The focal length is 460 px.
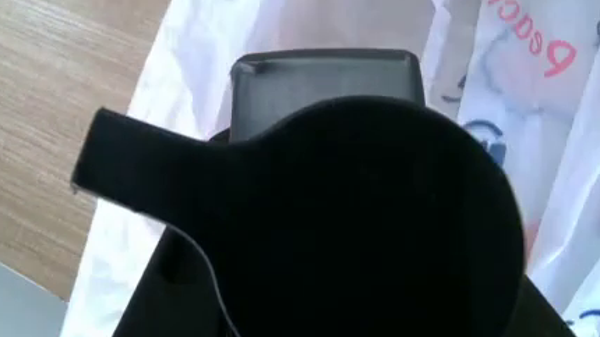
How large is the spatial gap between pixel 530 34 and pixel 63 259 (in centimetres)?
28.2

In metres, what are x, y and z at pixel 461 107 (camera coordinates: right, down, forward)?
(0.084, -0.032, 0.245)

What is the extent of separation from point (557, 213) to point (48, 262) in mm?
267

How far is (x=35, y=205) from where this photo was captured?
27.1 centimetres

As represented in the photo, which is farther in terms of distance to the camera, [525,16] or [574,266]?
[525,16]

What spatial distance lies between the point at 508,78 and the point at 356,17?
84 millimetres

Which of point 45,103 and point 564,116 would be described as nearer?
point 564,116

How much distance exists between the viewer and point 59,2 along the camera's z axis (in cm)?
29.8

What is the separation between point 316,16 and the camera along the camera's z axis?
0.793 feet

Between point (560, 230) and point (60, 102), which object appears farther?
point (60, 102)

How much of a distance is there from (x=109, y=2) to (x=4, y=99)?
0.095 meters

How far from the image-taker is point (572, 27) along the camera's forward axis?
21.4cm

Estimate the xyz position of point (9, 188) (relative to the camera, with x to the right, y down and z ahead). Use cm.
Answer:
(-18.4, 1.3, 27.5)

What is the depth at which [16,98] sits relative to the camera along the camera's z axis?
288 millimetres

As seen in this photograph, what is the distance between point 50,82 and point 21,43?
0.040 m

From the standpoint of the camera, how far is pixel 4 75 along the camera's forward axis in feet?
0.959

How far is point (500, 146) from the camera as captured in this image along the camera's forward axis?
236 mm

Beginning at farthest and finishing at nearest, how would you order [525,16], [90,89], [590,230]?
1. [90,89]
2. [525,16]
3. [590,230]

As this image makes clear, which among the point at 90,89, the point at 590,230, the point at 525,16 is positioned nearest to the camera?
the point at 590,230

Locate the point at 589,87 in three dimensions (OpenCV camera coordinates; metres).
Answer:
(0.119, -0.034, 0.195)

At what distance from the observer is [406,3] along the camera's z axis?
249 mm

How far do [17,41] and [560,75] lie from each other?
325 mm

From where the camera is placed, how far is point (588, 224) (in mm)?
185
